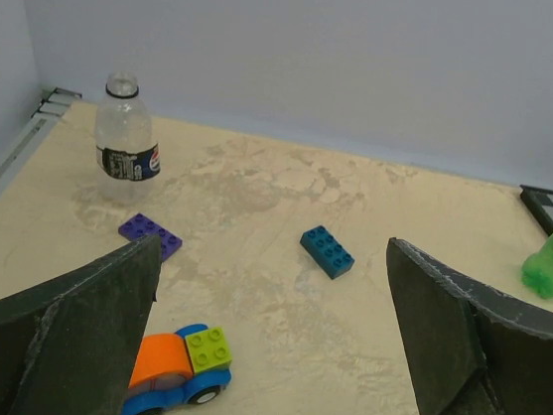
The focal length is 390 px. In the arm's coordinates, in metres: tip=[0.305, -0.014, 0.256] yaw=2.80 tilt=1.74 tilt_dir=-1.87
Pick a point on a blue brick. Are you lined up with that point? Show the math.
Blue brick: pixel (320, 243)
Where the gripper would land if lowered vertically: below the image
Error right in the image ≈ 0.095 m
Error up in the image ≈ 0.219 m
Image right, in the arm's axes = (cos(yaw), sin(yaw)) = (cos(2.80), sin(2.80)) = (-0.942, 0.335)
Image up, in the arm's axes = (-sin(yaw), cos(yaw)) = (-0.335, -0.942)
Move = error right * image right + error up * image up = 0.095 * (-0.942, 0.335) + 0.219 * (-0.335, -0.942) = (-0.163, -0.174) m
Goal = tip + move = (0.305, -0.014) + (-0.163, -0.174) = (0.142, -0.188) m
Length of the move = sqrt((-0.163)^2 + (-0.174)^2) = 0.238 m
Lined up (within 0.02 m)? 0.238 >= 0.02, so no
